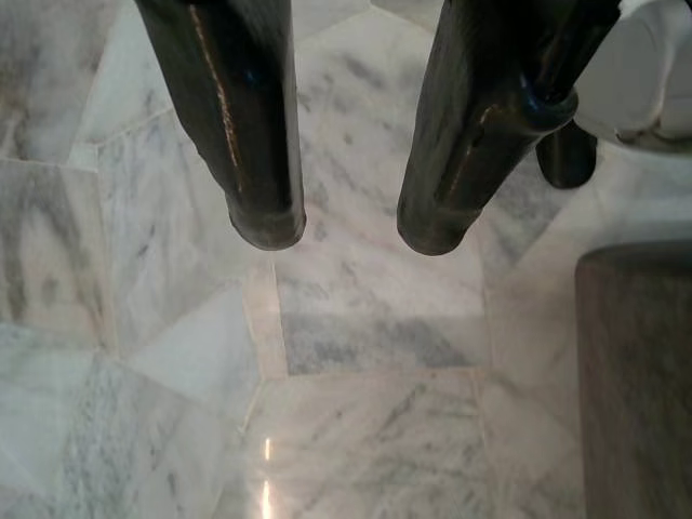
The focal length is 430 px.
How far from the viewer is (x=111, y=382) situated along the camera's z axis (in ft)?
2.531

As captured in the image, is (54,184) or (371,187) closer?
(371,187)

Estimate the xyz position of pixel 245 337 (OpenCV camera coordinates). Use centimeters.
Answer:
(-16.9, 13.2, 69.8)

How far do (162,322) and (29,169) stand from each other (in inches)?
15.87

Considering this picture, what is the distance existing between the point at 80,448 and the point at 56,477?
88mm

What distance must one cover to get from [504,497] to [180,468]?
0.541 meters

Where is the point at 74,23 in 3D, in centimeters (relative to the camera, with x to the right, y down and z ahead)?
(-49.7, -42.4, 76.0)

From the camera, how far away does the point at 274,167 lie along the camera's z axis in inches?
2.63

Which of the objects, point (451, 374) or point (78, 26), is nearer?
point (451, 374)

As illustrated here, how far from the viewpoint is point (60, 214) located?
78.4cm

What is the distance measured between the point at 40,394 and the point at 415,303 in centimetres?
74.9

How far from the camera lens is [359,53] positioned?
0.632 m

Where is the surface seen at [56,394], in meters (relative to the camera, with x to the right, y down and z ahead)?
(-0.560, 0.262, 0.809)

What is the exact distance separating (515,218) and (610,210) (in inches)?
4.88

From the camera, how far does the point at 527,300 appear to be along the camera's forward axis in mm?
610

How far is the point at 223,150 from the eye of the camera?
0.063 meters

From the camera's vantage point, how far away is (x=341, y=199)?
65.3 centimetres

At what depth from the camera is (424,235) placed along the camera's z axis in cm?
9.5

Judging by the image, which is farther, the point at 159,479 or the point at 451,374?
the point at 159,479

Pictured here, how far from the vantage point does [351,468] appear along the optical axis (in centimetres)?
67.2

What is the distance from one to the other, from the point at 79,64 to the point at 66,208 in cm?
26.1
